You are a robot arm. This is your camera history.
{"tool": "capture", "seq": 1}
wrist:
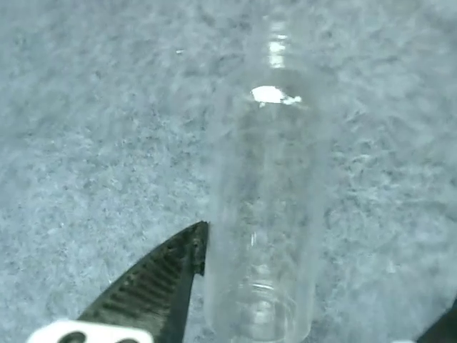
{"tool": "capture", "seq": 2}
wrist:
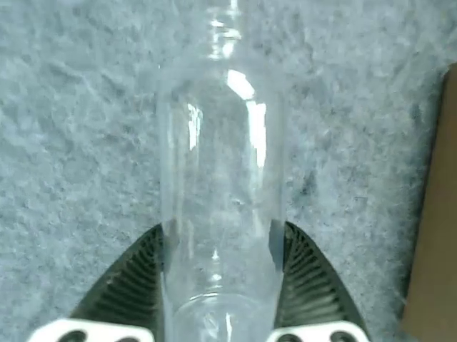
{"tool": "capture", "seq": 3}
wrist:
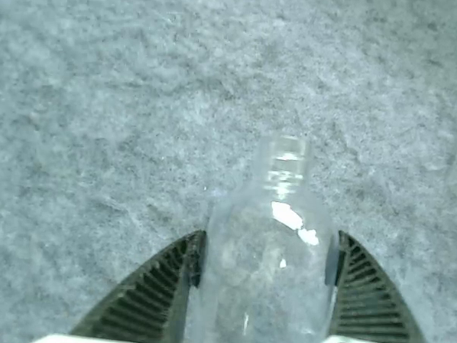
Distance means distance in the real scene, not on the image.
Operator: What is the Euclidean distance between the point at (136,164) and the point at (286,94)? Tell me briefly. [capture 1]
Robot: Roughly 76 mm.
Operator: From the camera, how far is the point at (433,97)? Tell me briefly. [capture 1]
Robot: Its depth is about 112 mm.
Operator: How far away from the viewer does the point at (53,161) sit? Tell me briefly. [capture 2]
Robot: Looks like 150 mm.
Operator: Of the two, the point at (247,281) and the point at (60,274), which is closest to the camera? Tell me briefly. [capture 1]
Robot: That's the point at (247,281).
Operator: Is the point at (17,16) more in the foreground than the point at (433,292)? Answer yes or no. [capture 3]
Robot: no
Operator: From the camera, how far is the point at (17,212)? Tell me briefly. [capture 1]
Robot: Somewhere near 180 mm.
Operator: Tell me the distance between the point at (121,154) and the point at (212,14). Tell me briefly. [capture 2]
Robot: approx 82 mm
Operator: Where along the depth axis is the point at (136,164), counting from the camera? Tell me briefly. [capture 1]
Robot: Roughly 152 mm from the viewpoint.
